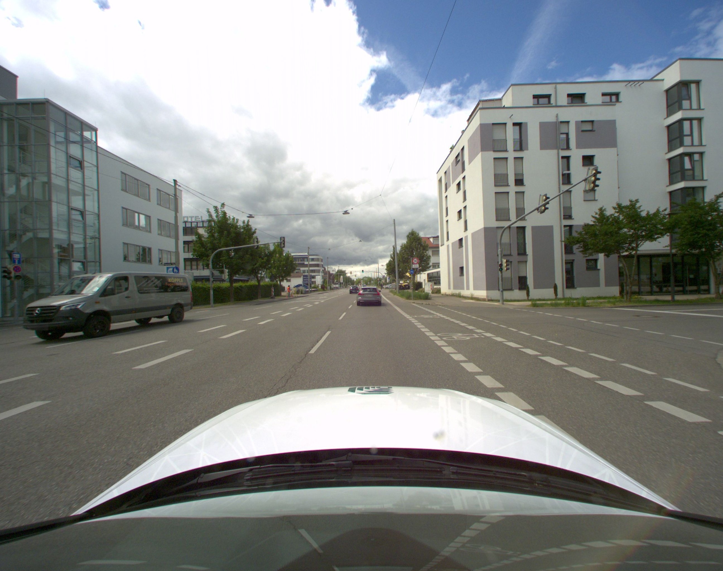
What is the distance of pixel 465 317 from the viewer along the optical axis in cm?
1180

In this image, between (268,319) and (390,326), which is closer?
(390,326)

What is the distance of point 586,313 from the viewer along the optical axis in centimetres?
1232

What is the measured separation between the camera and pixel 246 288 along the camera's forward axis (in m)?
37.2

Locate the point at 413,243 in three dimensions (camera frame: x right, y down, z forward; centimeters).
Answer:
(486, -415, 2803)

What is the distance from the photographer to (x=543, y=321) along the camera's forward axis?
10.3 meters

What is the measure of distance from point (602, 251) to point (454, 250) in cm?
1302

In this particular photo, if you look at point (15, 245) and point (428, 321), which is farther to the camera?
point (15, 245)

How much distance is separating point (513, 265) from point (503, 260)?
4387mm

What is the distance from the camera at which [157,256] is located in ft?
107

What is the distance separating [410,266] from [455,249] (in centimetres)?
544

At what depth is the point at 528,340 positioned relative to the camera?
708 centimetres

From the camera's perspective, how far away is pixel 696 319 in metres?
9.80

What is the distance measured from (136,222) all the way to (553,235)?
41285mm

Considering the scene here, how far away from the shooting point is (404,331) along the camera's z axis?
28.4ft

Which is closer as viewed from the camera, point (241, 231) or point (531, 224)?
point (531, 224)

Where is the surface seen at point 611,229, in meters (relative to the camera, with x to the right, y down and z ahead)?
(14.72, -3.21, 16.28)

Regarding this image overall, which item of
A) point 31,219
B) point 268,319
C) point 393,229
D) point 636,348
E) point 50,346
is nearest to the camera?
point 636,348

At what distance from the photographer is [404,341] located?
7050 millimetres

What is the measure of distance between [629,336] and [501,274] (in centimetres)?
1180

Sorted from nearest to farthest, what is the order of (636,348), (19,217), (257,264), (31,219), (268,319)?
(636,348) < (268,319) < (19,217) < (31,219) < (257,264)

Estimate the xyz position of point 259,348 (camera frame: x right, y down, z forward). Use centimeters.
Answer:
(-256, 154, 649)

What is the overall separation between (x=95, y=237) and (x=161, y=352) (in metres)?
22.1
